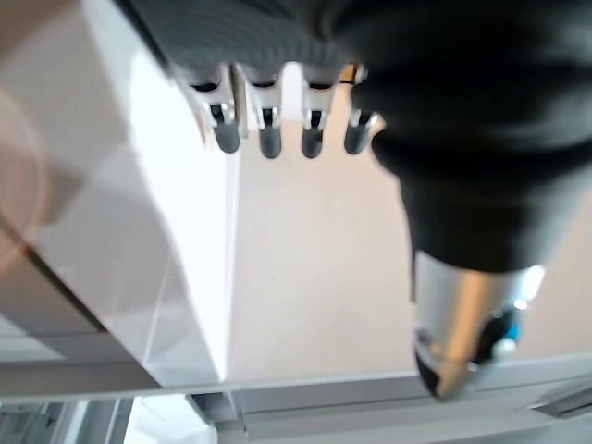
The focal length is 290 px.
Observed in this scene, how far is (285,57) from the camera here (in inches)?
3.18

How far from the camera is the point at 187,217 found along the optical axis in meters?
0.149

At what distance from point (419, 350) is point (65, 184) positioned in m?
0.140

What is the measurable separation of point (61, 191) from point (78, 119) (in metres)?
0.035

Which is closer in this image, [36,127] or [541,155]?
[541,155]

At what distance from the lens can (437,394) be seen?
116mm

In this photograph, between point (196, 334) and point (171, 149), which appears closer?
point (171, 149)

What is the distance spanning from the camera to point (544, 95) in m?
0.049

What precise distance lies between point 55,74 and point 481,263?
0.395ft

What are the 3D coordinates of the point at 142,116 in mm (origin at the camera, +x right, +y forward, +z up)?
(-51, 94, 39)

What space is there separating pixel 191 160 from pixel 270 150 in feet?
0.209

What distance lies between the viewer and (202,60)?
0.289ft

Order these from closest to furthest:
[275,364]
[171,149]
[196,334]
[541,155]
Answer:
[541,155], [171,149], [196,334], [275,364]

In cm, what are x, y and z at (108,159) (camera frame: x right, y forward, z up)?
(-6.4, 9.7, 2.6)

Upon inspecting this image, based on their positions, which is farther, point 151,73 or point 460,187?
point 151,73

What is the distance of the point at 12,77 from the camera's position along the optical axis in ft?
0.251

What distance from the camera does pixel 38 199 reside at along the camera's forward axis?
10.9 centimetres

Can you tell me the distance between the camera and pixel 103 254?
0.135 m

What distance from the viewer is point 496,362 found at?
0.301 feet

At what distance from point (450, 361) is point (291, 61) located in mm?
105

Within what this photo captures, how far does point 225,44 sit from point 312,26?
2.6 centimetres

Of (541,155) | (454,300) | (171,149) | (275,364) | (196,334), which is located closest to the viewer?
(541,155)

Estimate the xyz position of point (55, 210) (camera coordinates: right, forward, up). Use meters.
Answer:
(-0.096, 0.114, 0.011)
